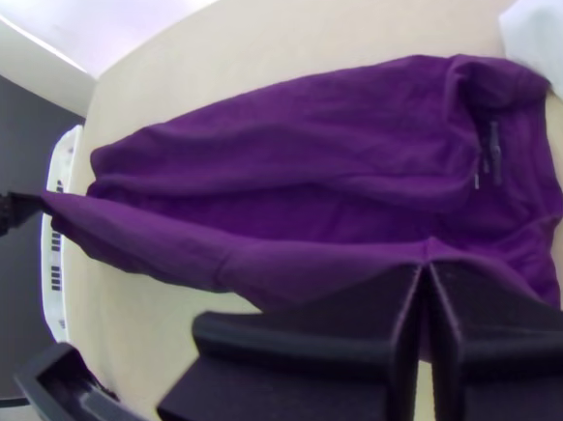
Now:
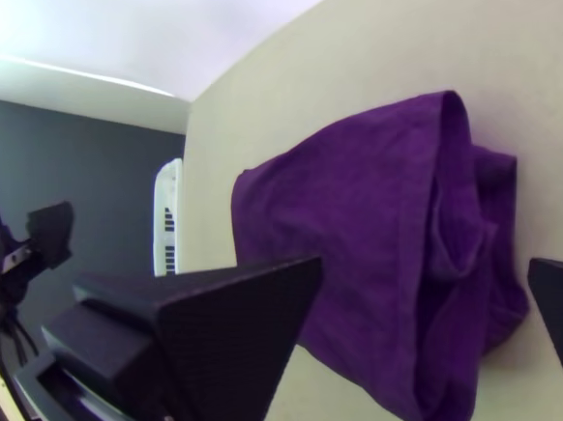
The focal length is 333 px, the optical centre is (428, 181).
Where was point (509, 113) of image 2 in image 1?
hidden
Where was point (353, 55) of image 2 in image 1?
[242, 36]
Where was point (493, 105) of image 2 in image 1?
[329, 71]
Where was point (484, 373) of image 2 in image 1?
hidden
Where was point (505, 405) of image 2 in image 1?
hidden
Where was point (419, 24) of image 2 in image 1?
[293, 16]
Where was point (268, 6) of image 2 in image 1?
out of view
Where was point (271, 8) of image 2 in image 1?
out of view
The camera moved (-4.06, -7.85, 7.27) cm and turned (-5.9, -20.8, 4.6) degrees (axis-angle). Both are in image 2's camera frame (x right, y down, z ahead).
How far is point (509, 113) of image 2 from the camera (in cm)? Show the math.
In image 1: hidden, so can't triangulate
Depth by eye ≈ 21.7 cm
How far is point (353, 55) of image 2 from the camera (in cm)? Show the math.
In image 1: (242, 36)
Lens distortion: too large to triangulate
Depth by eye ≈ 30.8 cm
